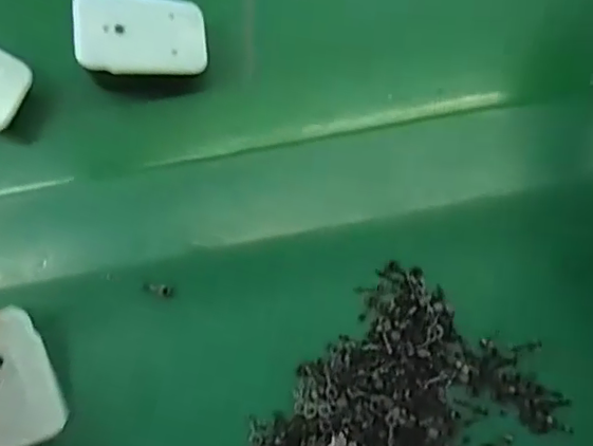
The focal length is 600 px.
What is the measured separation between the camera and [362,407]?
30.9 cm

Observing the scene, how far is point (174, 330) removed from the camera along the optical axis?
373 mm

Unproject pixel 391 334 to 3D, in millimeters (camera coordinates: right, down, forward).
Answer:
(50, 59, 321)

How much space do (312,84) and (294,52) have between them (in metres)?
0.026

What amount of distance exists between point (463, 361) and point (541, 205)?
0.369 ft

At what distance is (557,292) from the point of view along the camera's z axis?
0.366 m

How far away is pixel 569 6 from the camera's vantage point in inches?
16.98

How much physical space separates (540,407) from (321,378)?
11.8 cm

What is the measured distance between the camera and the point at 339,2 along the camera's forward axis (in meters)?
0.432

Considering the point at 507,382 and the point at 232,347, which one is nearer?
the point at 507,382

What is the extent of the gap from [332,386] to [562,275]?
0.158 metres

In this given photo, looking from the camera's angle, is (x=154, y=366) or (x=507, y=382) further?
(x=154, y=366)

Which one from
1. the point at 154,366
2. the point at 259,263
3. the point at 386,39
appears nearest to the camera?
the point at 154,366

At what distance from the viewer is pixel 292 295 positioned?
0.420 meters

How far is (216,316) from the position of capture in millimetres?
393

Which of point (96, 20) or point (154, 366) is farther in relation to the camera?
point (154, 366)

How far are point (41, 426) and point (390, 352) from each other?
7.18 inches

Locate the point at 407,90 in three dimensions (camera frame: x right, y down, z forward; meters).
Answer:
(0.083, -0.100, 0.457)

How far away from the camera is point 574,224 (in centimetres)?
36.1

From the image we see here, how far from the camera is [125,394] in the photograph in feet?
1.146

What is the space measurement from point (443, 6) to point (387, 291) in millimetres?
235

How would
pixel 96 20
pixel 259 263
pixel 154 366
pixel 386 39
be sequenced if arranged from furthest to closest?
pixel 386 39
pixel 259 263
pixel 154 366
pixel 96 20

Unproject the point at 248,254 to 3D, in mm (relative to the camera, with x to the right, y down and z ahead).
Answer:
(-32, 21, 402)
